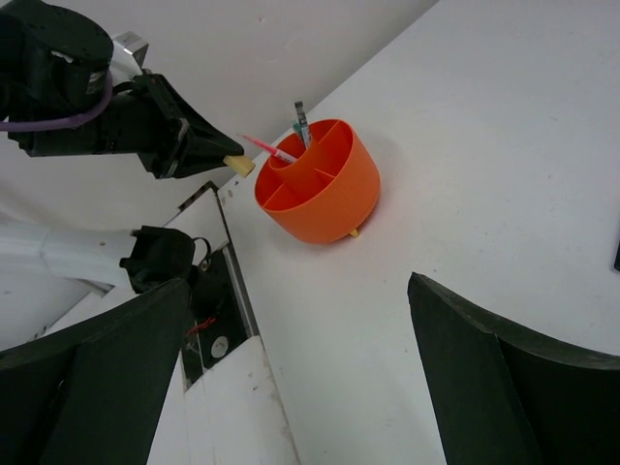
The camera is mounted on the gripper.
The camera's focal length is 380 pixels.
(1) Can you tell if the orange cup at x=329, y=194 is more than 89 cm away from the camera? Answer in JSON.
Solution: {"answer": false}
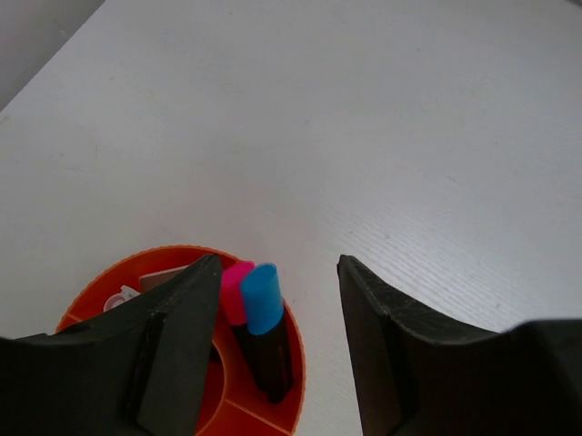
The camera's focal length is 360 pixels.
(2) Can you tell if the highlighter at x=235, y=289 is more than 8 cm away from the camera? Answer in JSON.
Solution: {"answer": true}
